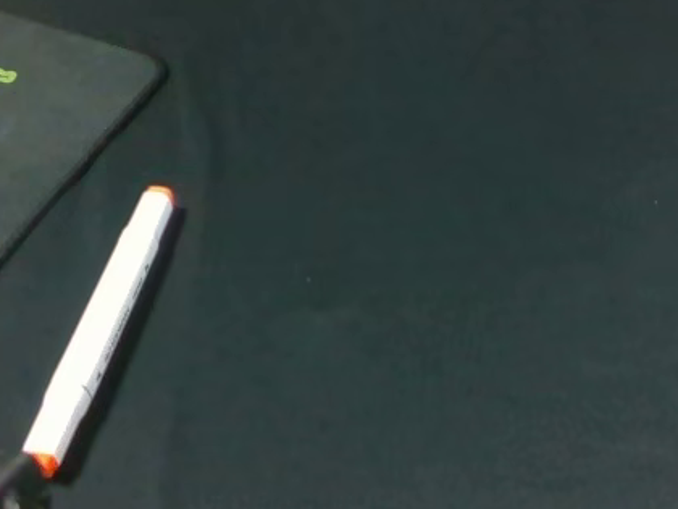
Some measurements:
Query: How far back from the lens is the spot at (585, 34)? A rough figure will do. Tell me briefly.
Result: Depth: 56 cm.
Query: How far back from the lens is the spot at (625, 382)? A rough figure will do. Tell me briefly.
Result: Depth: 41 cm.
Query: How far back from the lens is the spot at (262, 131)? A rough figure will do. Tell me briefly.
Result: Depth: 52 cm.
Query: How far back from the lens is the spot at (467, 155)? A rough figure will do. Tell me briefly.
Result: Depth: 50 cm.
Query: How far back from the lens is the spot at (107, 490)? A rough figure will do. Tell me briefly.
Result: Depth: 39 cm.
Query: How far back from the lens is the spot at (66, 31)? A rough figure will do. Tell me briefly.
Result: Depth: 57 cm.
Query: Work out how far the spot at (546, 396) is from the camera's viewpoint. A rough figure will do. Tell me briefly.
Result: Estimated at 40 cm.
